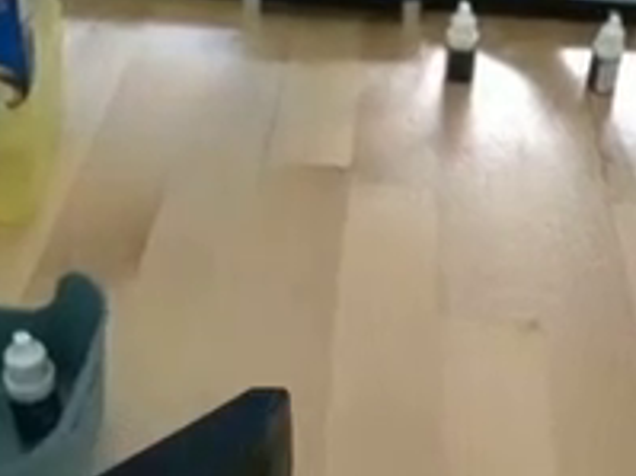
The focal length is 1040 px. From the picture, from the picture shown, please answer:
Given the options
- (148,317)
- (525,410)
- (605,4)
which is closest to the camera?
(525,410)

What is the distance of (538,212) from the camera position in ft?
1.765

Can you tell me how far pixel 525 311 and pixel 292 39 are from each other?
0.281 m

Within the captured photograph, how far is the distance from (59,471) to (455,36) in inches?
14.62

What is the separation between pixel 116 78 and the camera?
2.096ft

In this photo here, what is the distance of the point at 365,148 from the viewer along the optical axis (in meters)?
0.582

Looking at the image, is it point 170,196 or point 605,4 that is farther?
point 605,4

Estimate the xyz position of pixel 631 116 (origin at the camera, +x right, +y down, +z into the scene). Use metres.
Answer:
(0.192, -0.074, 0.614)

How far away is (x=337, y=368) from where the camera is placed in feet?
1.480

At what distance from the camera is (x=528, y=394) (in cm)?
43.8

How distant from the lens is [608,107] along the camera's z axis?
0.623 metres

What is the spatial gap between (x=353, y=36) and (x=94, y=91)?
17.0 centimetres

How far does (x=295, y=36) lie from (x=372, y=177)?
16.1cm

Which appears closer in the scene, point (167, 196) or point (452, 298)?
point (452, 298)

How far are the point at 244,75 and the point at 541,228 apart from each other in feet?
0.711

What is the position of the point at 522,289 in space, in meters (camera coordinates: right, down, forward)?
(0.100, 0.025, 0.492)

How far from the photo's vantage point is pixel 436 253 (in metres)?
0.512

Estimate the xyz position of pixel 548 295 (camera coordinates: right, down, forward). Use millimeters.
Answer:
(111, 28, 488)

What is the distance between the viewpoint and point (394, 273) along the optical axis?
501mm

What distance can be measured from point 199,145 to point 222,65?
89mm

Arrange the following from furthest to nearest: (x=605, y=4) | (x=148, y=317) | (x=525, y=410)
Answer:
(x=605, y=4) → (x=148, y=317) → (x=525, y=410)

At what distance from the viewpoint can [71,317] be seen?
1.349 ft
